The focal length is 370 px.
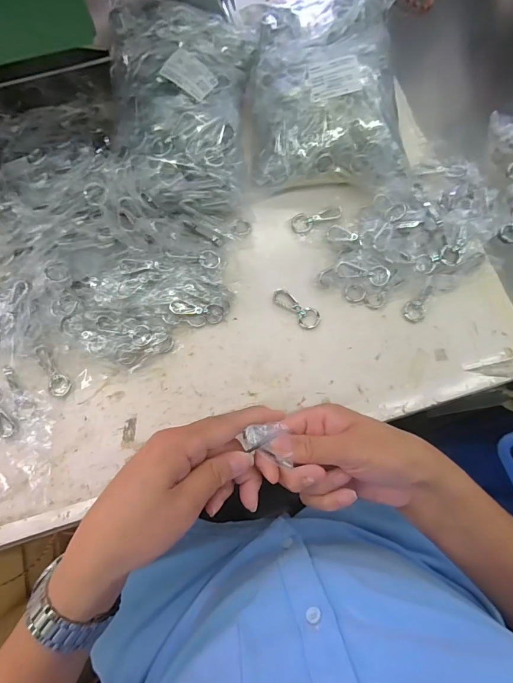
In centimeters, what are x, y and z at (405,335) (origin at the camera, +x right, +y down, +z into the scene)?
(16.0, -0.5, 40.7)

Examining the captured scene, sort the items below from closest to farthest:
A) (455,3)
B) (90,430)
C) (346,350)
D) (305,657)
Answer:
(305,657) < (90,430) < (346,350) < (455,3)

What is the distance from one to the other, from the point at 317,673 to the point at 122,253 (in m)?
0.370

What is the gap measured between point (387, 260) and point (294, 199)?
0.132m

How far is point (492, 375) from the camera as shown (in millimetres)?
399

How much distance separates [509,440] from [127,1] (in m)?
0.770

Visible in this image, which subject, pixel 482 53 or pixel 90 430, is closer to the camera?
pixel 90 430

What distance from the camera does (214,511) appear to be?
286 millimetres

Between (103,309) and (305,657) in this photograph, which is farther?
(103,309)

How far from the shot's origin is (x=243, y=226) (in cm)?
43.5

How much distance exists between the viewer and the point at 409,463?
28.6 centimetres

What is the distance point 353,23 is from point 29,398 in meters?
0.511

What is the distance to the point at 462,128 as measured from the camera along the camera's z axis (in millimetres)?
840

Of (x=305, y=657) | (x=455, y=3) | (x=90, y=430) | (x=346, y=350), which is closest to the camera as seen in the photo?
(x=305, y=657)

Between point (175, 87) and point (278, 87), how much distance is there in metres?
0.112

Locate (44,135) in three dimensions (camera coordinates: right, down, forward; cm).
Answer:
(-24.1, -23.2, 42.7)

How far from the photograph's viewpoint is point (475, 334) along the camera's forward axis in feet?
1.338

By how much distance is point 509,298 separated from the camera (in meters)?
0.416

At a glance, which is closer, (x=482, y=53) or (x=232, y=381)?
(x=232, y=381)

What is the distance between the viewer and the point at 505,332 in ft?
1.347

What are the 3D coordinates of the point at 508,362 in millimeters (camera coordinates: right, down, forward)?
(268, 23, 403)

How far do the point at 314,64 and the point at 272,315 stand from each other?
0.263 metres

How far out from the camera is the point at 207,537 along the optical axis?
1.418ft
